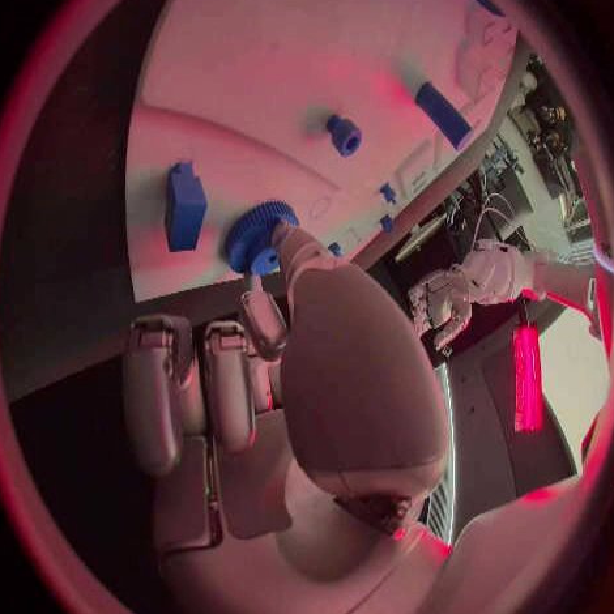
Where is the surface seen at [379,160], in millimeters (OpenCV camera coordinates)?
(66, -106, 130)

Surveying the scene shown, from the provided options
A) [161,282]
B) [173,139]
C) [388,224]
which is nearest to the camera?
[173,139]

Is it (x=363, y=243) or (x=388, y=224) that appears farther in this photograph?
(x=363, y=243)

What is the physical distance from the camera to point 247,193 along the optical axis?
0.09 metres

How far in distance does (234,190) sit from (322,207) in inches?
3.52

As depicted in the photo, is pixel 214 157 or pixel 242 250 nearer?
pixel 214 157

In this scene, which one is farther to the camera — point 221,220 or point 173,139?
point 221,220

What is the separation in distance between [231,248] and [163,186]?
0.06 m

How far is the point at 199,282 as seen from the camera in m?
0.13

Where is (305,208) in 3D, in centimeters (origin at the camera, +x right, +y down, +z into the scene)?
(-0.1, -6.6, 13.8)

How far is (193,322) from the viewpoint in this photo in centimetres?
19.1

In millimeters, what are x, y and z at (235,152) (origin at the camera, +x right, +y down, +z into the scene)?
(-33, -58, 66)

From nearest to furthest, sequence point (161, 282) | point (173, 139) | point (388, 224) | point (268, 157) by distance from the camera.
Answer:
point (173, 139), point (268, 157), point (161, 282), point (388, 224)

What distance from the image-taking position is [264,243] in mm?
119

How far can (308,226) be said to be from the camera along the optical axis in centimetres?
16.9

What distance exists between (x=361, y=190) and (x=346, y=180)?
0.129 feet

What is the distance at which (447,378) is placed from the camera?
1.91 m

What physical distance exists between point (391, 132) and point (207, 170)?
13.2 centimetres

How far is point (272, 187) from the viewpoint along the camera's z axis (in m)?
0.10

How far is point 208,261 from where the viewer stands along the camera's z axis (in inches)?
4.67

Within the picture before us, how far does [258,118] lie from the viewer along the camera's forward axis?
52 mm

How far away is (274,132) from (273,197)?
4.7cm

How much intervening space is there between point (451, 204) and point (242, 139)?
156.4cm
